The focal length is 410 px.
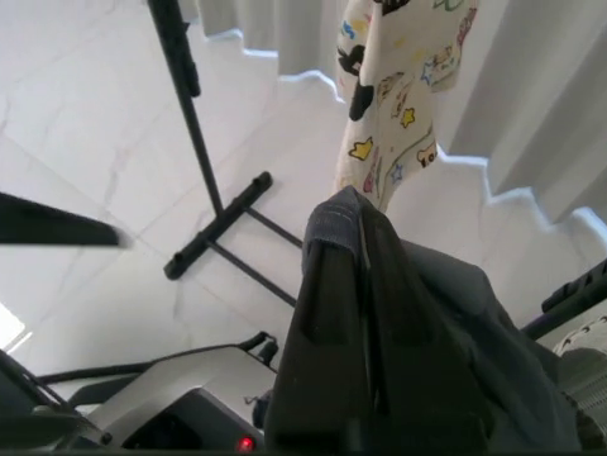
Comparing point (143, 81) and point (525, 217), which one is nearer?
point (525, 217)

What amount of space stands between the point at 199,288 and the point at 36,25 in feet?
4.252

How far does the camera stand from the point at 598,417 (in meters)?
0.740

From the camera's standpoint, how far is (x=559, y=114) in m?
0.946

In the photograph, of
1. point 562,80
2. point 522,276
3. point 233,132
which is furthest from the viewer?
point 233,132

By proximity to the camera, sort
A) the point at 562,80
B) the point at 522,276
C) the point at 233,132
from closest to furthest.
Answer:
the point at 562,80
the point at 522,276
the point at 233,132

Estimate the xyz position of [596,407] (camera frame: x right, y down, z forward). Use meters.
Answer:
(0.550, 0.336, 0.741)

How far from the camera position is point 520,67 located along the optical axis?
972mm

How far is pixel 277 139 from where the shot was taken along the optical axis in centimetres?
131.4

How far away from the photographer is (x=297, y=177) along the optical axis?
123.6 cm

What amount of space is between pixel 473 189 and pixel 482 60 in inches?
14.96

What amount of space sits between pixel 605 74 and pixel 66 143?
4.760ft

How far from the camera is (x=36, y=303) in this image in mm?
1025

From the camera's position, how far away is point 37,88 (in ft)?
4.606

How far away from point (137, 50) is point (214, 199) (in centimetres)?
85.0

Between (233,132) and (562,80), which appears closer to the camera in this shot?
(562,80)

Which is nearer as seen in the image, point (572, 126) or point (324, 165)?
point (572, 126)

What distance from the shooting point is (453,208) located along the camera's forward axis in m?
1.186

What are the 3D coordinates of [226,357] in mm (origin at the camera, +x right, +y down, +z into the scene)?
(-132, 224, 712)

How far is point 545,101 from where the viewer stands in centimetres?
94.8

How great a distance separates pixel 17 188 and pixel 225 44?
85.6 cm

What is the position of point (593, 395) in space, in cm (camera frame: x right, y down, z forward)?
(54.3, 31.4, 73.9)

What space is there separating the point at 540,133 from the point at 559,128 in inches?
1.66
